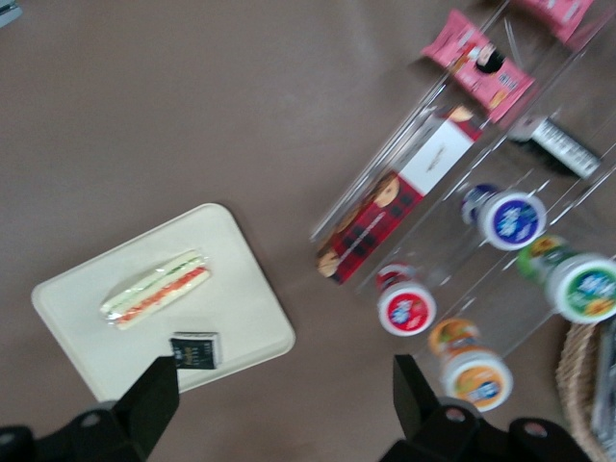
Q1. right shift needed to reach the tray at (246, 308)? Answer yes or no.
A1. no

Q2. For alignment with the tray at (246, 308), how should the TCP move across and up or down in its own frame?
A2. left by 95 mm; down by 122 mm

